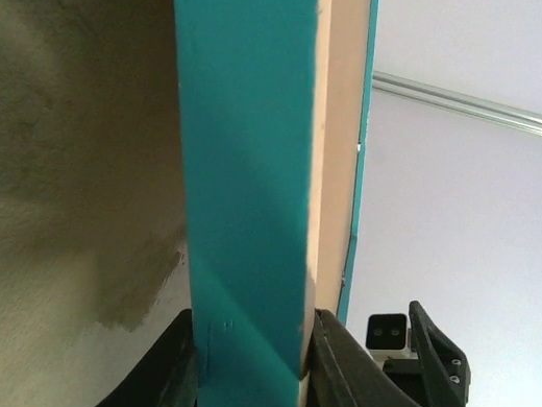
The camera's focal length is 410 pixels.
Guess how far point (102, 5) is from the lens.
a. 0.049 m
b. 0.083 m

b

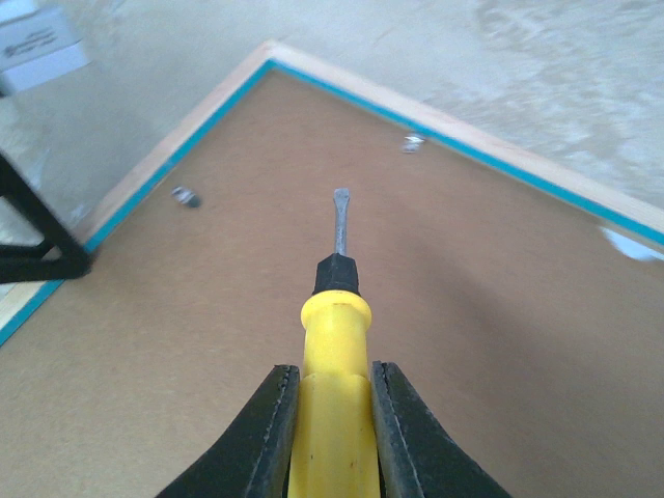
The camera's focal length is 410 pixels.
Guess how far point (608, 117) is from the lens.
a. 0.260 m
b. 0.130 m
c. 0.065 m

a

